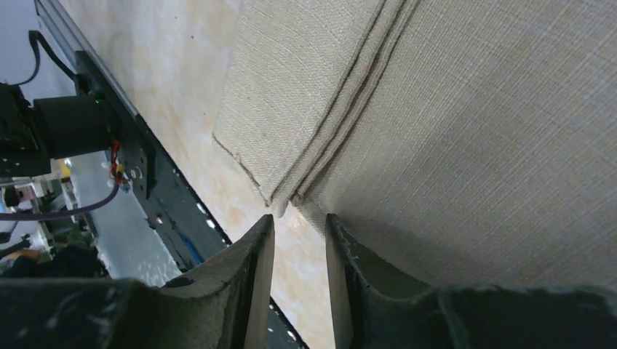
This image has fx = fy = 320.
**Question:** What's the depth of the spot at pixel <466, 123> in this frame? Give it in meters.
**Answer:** 0.099 m.

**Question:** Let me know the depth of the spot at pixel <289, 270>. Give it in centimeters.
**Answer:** 19.8 cm.

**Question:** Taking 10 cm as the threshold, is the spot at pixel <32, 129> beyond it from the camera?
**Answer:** Yes.

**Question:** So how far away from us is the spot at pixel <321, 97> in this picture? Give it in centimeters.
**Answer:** 13.1 cm.

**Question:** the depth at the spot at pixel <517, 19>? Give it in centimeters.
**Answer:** 8.3 cm.

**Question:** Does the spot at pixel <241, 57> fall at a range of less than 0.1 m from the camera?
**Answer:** No.

